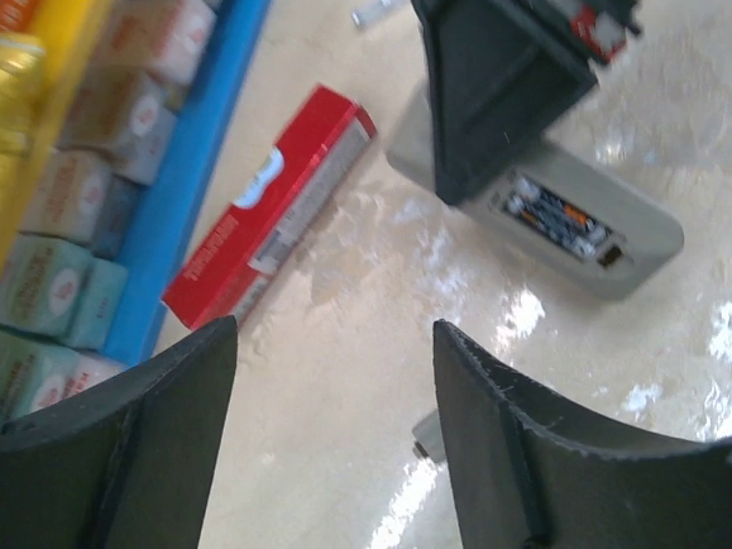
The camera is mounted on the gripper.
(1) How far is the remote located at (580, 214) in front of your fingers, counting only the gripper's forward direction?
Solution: The remote located at (580, 214) lies ahead of the gripper tips, along the gripper axis, by 62 mm.
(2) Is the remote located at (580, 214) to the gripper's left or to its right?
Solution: With the gripper as reference, the remote located at (580, 214) sits to the right.
